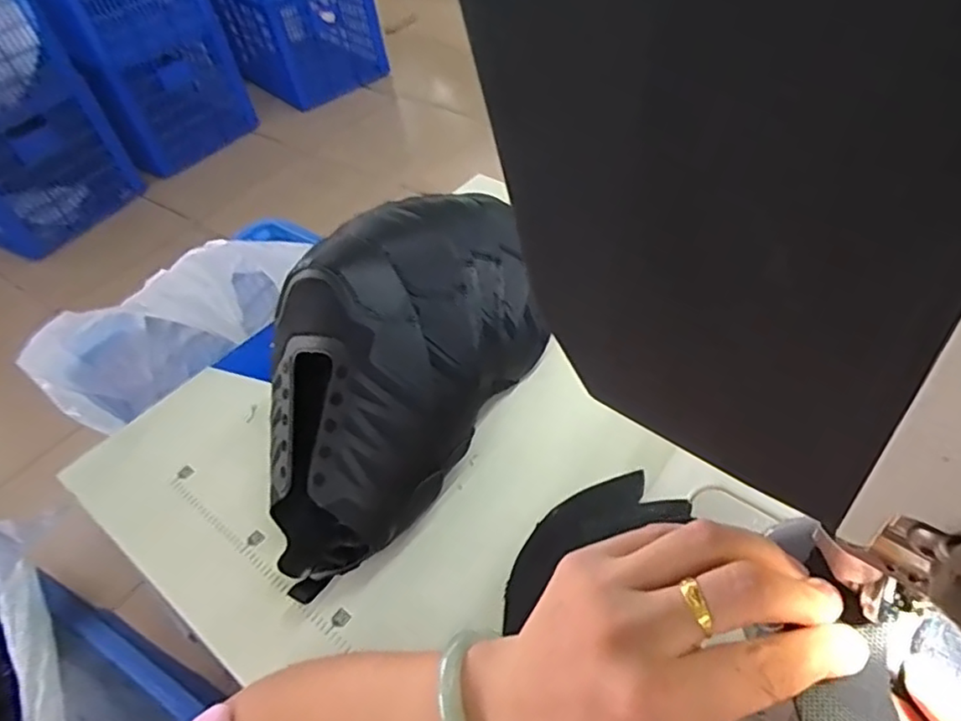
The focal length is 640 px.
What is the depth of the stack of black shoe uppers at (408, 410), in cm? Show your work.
Edges: (383, 202), (383, 549)
Real span ≈ 25.3 cm
Apparent span = 549 - 202 = 347 px
Distance = focal length × real span / apparent span = 640 × 25.3 / 347 = 46.7 cm
